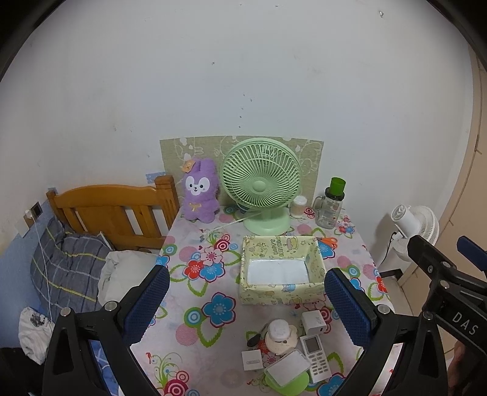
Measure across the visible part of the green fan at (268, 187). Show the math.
Actual size: about 21.5 cm
Opposite edges: (220, 173), (295, 196)
Size in the image = sqrt((295 - 220)^2 + (196 - 173)^2) = 78 px
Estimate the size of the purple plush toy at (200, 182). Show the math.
Actual size: about 22.4 cm
Opposite edges: (200, 159), (200, 221)
Size in the image = 221 - 159 = 62 px
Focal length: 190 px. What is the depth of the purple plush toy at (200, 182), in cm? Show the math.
Distance from the camera = focal length * actual size / size in the image = 190 * 22.4 / 62 = 68.6 cm
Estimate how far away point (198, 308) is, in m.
0.415
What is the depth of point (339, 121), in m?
0.549
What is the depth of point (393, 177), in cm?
66.5
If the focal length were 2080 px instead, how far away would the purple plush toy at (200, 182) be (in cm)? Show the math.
Distance from the camera = focal length * actual size / size in the image = 2080 * 22.4 / 62 = 751.5 cm
